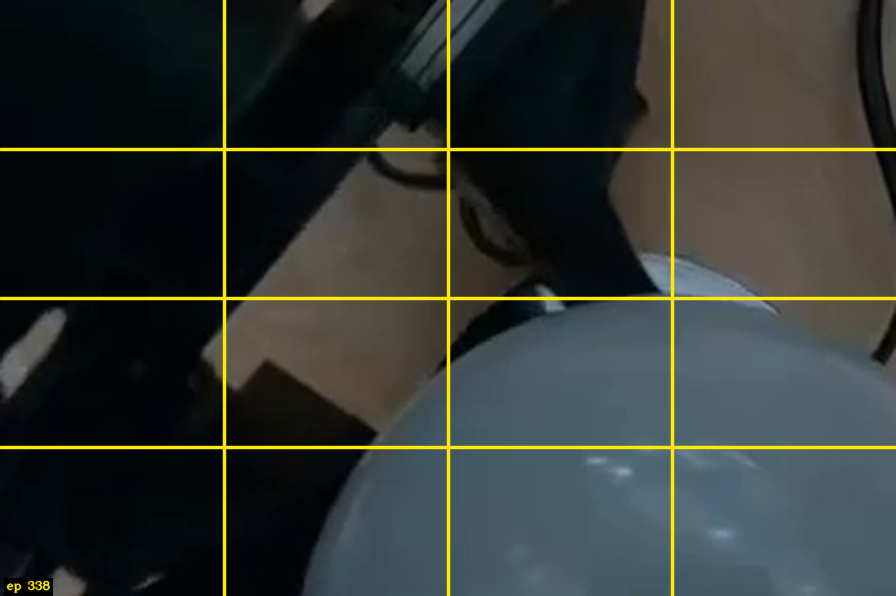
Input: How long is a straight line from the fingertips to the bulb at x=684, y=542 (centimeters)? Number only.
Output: 4.8
